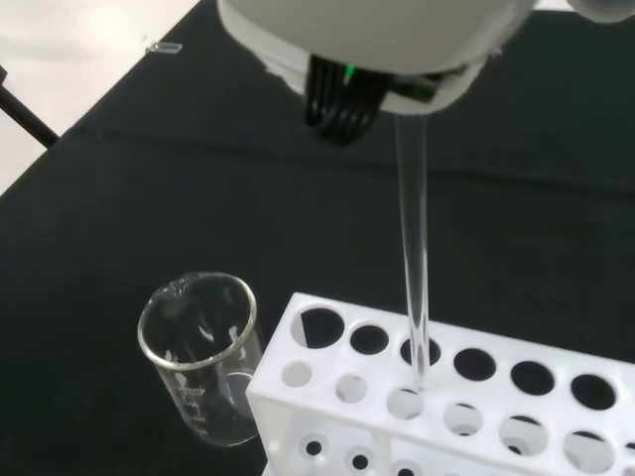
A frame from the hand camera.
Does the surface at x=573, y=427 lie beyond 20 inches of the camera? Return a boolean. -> false
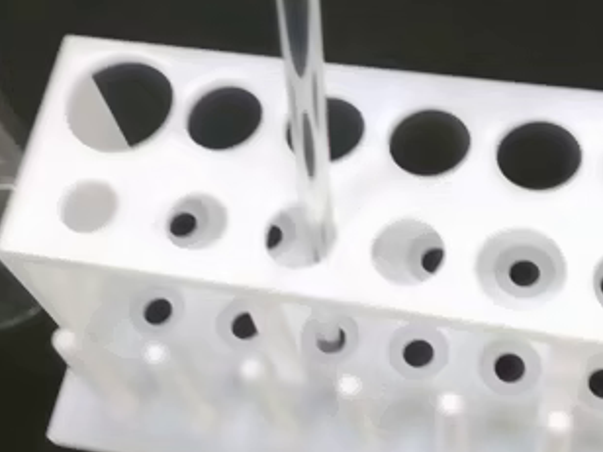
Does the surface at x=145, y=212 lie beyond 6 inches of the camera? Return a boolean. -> true
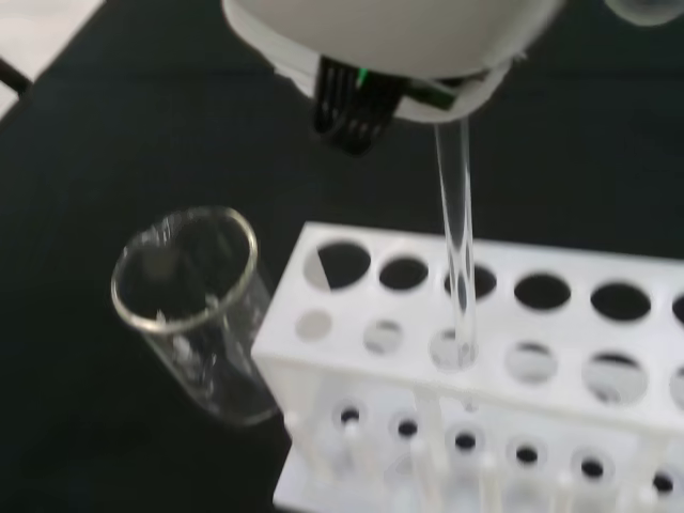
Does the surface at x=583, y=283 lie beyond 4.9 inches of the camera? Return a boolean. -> true
